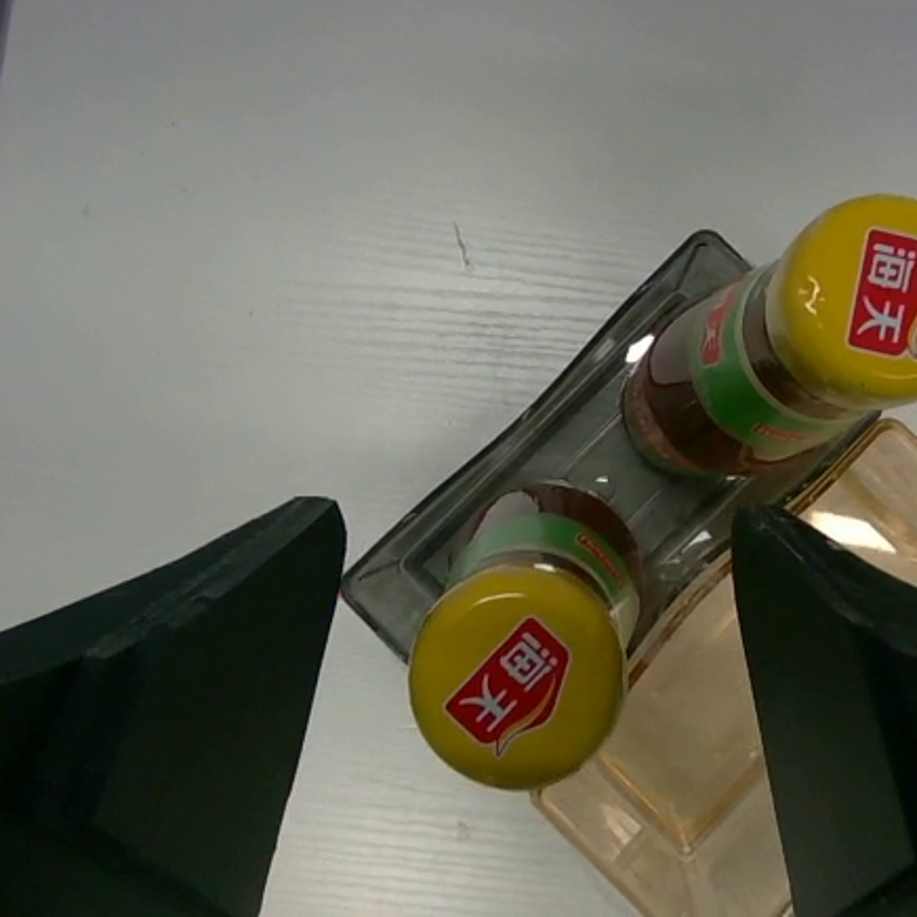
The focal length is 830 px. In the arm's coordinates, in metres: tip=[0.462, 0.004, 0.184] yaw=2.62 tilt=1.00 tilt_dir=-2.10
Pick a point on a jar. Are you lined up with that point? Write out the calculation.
Jar: at (518, 674)
Spot straight below the gripper: (533, 519)
Error right in the picture ~ -0.001 m
Error up in the picture ~ -0.022 m
Picture right, in the arm's axes = (cos(yaw), sin(yaw)) = (cos(2.62), sin(2.62)) = (-0.867, 0.498)
Picture up, in the arm's axes = (-sin(yaw), cos(yaw)) = (-0.498, -0.867)
Move = error right * picture right + error up * picture up = -0.001 * (-0.867, 0.498) + (-0.022) * (-0.498, -0.867) = (0.012, 0.019) m
New position = tip + move = (0.462, 0.004) + (0.012, 0.019) = (0.474, 0.023) m
Distance to move = sqrt(0.012**2 + 0.019**2) = 0.022 m
Lined up (within 0.02 m)? 0.022 >= 0.02, so no
